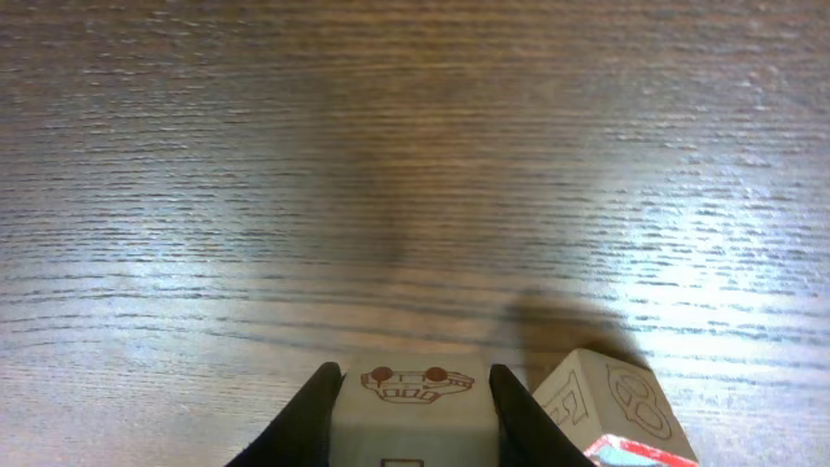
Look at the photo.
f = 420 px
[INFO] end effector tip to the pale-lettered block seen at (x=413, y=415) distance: 2 centimetres
